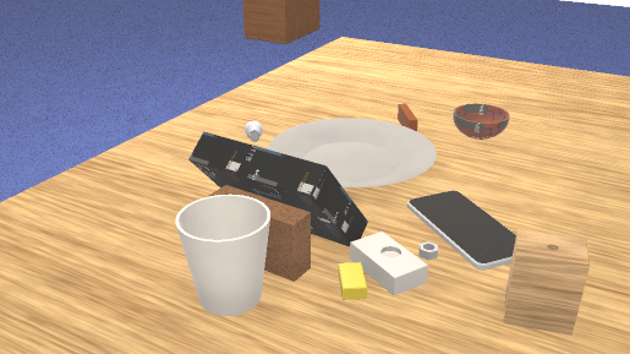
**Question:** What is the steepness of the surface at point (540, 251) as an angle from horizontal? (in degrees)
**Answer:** roughly 1 deg

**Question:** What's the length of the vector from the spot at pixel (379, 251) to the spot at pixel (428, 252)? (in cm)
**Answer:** roughly 5.8 centimeters

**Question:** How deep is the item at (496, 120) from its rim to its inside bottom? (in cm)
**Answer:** roughly 3.0 centimeters

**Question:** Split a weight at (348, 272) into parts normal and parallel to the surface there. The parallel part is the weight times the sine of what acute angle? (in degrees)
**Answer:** roughly 1 deg

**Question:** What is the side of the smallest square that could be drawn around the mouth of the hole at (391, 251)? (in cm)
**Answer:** roughly 2.1 centimeters

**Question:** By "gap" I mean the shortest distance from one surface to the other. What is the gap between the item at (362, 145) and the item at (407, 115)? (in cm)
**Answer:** roughly 1.6 centimeters

